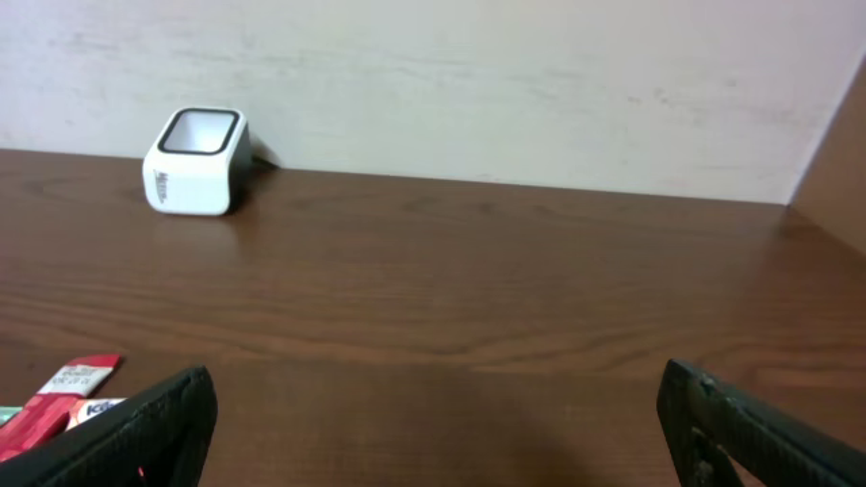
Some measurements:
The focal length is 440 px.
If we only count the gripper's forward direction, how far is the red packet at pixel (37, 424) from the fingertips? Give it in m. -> 0.11 m
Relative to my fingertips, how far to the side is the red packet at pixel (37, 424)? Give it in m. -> 0.22 m left
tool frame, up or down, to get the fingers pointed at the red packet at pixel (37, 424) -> down
